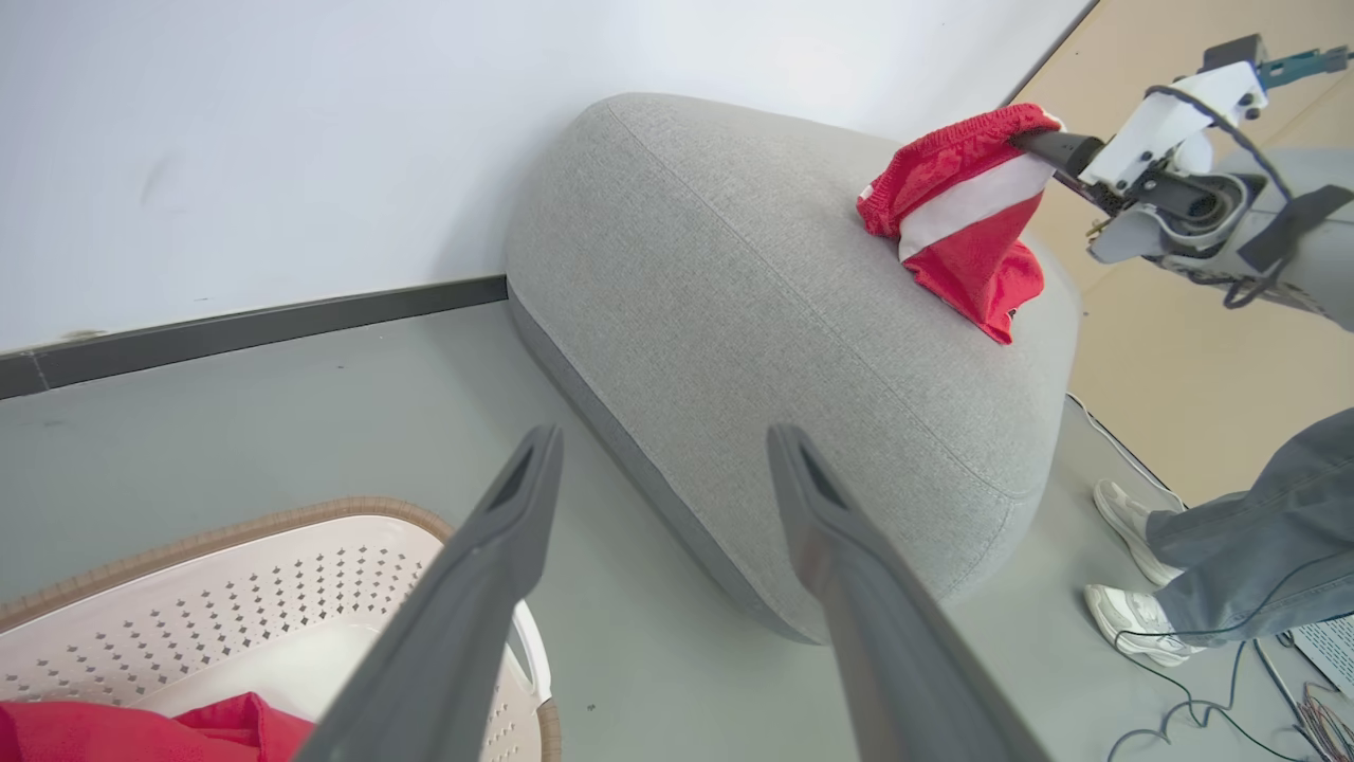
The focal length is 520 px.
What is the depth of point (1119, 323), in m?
1.421
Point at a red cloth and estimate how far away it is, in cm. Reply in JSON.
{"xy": [975, 266], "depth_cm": 40.3}
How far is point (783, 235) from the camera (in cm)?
42.2
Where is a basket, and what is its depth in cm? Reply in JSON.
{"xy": [246, 610], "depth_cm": 31.1}
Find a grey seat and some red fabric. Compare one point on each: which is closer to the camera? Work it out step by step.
Grey seat: pixel (721, 313), depth ≈ 42.1 cm
Red fabric: pixel (241, 728), depth ≈ 30.5 cm
Compare the depths: 30.5 < 42.1
Answer: red fabric
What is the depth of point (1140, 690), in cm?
80.7
